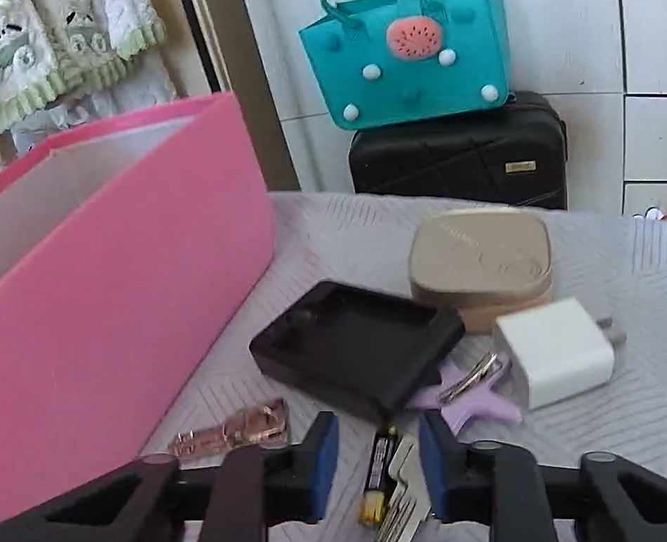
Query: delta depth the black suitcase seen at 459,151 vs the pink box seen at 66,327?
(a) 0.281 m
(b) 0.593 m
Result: (b) 0.593 m
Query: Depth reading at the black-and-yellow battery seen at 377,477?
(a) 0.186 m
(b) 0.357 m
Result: (a) 0.186 m
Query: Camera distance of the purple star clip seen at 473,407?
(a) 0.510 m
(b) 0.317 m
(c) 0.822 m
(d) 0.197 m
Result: (d) 0.197 m
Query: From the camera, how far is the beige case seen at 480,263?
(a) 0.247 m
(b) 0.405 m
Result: (a) 0.247 m
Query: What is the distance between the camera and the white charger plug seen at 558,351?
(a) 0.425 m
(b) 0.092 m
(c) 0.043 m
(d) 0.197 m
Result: (d) 0.197 m
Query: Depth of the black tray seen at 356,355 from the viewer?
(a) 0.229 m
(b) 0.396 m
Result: (a) 0.229 m
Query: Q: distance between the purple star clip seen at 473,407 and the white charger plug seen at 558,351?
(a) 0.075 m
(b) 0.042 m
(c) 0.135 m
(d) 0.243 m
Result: (b) 0.042 m
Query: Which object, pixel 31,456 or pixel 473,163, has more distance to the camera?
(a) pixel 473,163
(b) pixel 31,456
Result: (a) pixel 473,163
